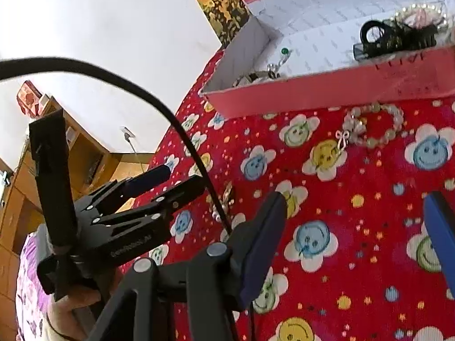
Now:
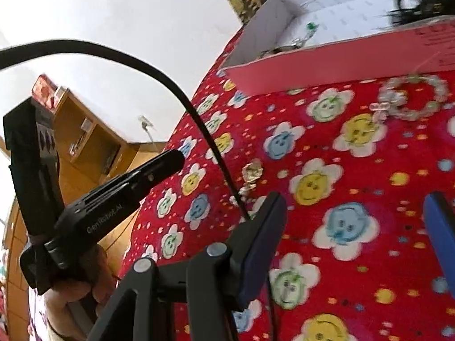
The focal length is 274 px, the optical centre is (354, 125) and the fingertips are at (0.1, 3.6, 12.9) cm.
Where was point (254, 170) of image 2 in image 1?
[232, 189]
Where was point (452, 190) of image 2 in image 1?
[405, 212]
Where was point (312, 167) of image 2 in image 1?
[283, 188]
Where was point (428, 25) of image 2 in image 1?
[387, 60]
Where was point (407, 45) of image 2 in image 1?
[368, 78]
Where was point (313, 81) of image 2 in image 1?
[285, 107]
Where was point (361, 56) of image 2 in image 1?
[327, 87]
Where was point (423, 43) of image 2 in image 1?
[383, 76]
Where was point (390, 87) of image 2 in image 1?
[353, 116]
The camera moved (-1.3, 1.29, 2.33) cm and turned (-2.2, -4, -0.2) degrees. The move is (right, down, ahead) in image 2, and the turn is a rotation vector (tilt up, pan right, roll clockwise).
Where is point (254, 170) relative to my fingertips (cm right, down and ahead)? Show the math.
Same point in image 1: (232, 189)
Lens distortion: too large to triangulate
Estimated depth: about 23.2 cm
Right of the camera: about -8.9 cm
Down from the camera: about 4.0 cm
Offset = (right, down, depth) - fingertips = (-8.9, 4.0, 23.2) - (0.1, 3.6, 12.9) = (-9.0, 0.4, 10.3) cm
Would the fingertips close on that exact spot? no
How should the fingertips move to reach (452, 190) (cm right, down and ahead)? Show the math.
Same point in image 1: (405, 212)
Lens distortion: too large to triangulate
Estimated depth: about 15.5 cm
Right of the camera: about 6.0 cm
Down from the camera: about 3.9 cm
Offset = (right, down, depth) - fingertips = (6.0, 3.9, 15.5) - (0.1, 3.6, 12.9) = (5.9, 0.3, 2.6) cm
Would the fingertips close on that exact spot? no
